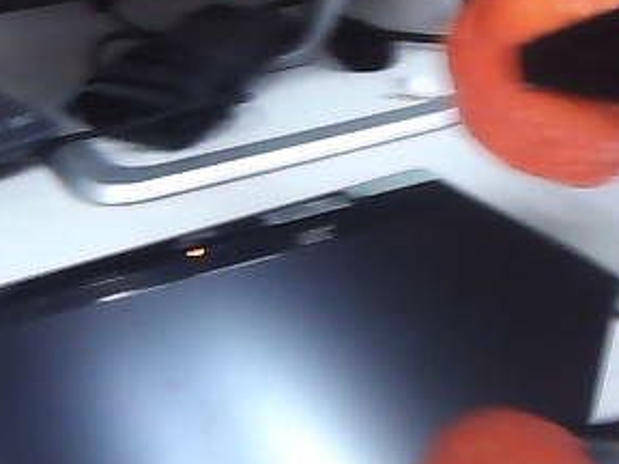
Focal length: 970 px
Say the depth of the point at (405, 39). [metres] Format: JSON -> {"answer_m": 0.631}
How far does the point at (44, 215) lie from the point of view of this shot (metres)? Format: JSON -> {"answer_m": 0.424}
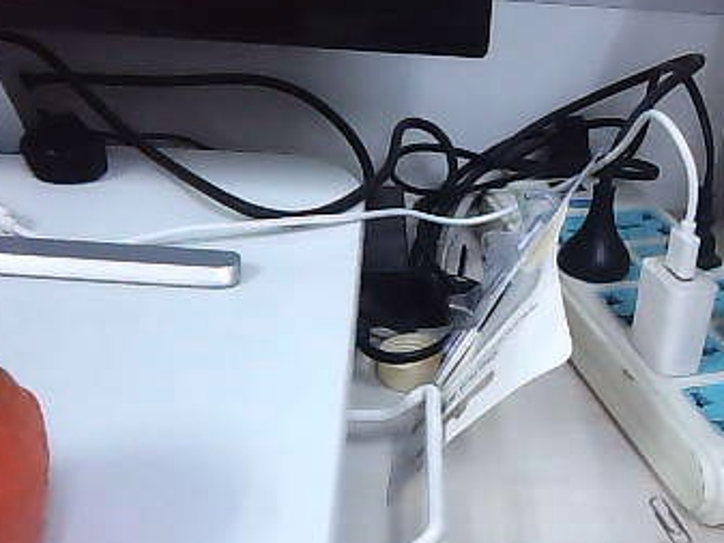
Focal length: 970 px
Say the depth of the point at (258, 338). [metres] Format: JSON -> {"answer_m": 0.373}
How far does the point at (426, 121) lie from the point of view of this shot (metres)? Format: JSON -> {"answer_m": 0.598}
